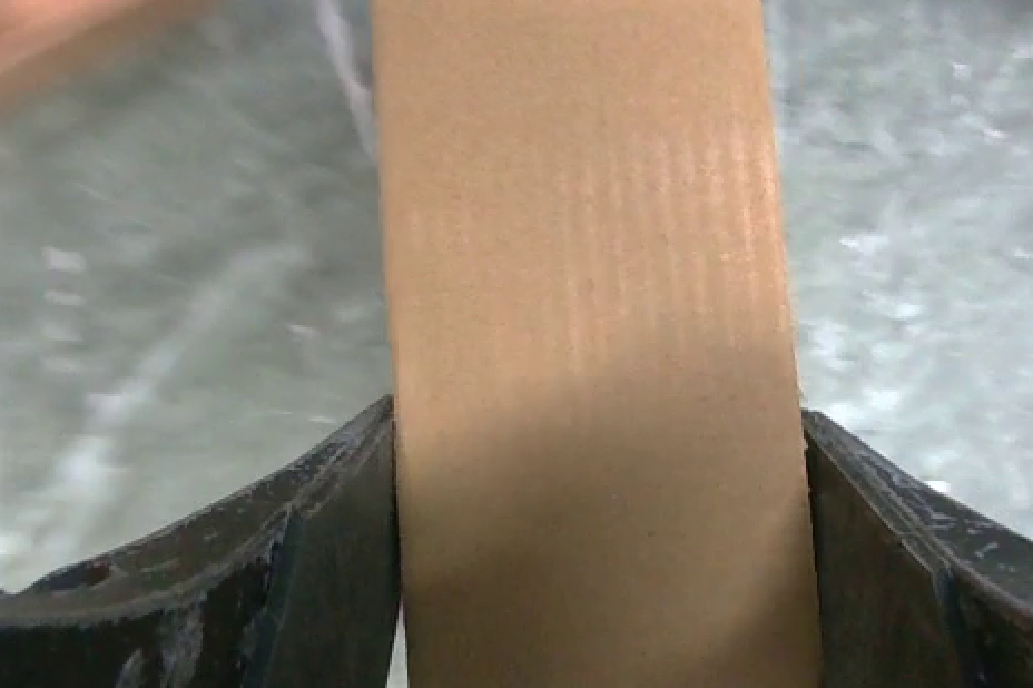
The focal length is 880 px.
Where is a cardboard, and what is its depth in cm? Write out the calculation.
Pixel: (613, 611)
Edges: (391, 316), (784, 292)
Size in the image = √((784 − 391)² + (316 − 292)²) = 394 px
Actual size ≈ 5.5 cm
Distance = focal length × actual size ÷ size in the image = 880 × 5.5 ÷ 394 = 12.3 cm
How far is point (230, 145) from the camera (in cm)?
28.0
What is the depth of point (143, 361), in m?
0.27
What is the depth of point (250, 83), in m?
0.28
